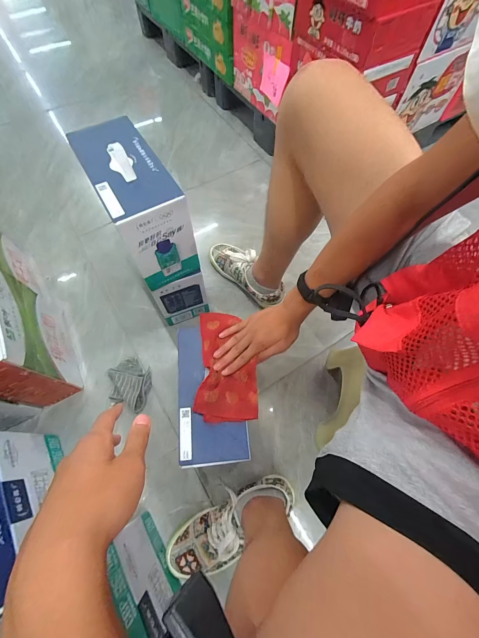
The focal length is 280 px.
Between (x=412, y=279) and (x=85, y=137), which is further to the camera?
(x=85, y=137)

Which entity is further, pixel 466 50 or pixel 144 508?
pixel 466 50

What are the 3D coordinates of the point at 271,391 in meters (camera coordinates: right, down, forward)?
(0.085, 0.193, 0.740)

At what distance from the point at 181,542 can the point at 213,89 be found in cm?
161.5

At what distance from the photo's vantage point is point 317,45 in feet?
2.42

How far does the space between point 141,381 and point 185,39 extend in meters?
1.36

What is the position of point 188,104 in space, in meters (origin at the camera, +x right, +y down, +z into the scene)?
(-0.212, -0.895, 1.156)

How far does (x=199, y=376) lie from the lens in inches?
22.38

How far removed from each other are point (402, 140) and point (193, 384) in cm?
52.1

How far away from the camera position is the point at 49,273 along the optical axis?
882 millimetres

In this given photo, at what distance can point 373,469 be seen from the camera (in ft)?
1.04

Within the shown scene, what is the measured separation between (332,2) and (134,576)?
1.22 m

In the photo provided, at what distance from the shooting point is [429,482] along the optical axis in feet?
0.94

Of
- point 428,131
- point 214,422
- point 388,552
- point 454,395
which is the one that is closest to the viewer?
point 388,552

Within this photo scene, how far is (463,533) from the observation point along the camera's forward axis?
24.8 cm

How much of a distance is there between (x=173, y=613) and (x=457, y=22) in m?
1.23

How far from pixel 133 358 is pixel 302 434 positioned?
0.48m

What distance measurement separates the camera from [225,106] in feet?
3.88

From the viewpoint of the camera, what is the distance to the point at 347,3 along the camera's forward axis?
0.61 metres

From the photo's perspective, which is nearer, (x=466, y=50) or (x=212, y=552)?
(x=212, y=552)

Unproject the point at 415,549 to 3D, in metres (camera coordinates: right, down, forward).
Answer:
(0.152, 0.199, 0.239)

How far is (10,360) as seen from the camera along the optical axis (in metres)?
0.51

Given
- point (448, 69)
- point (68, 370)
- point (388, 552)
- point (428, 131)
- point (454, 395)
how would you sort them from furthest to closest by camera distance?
1. point (428, 131)
2. point (448, 69)
3. point (68, 370)
4. point (454, 395)
5. point (388, 552)
